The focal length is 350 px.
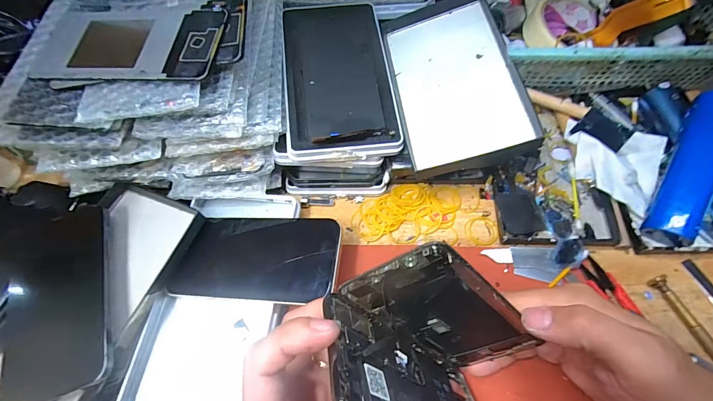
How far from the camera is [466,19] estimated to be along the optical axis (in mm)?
341

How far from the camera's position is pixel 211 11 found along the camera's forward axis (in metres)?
0.270

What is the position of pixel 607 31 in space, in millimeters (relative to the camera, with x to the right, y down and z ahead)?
(253, -170, 347)

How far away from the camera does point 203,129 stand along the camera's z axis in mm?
274

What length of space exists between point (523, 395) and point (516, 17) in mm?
377

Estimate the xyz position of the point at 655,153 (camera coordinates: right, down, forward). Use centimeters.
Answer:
(28.3, -4.5, 32.6)

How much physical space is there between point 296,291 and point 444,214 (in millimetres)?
156

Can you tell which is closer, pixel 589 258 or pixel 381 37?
pixel 589 258

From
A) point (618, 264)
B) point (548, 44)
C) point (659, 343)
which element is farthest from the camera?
point (548, 44)

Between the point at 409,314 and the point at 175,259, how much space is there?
20.4 cm

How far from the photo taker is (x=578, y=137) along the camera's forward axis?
0.324 m

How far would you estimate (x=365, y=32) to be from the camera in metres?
0.354

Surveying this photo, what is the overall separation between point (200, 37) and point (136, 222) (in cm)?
17.6

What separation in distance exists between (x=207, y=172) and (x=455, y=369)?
255 millimetres

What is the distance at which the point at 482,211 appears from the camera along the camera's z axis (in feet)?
1.090

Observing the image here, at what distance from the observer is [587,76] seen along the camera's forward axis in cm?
34.8

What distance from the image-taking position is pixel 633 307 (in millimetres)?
275

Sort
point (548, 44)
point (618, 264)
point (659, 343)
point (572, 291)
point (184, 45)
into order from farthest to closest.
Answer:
point (548, 44), point (618, 264), point (184, 45), point (572, 291), point (659, 343)

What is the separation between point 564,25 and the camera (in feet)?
1.271

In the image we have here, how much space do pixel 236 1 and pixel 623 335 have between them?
1.095ft

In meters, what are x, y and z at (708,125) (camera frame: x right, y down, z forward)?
(0.283, -0.060, 0.276)

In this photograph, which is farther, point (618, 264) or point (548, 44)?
point (548, 44)

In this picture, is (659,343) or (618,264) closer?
(659,343)
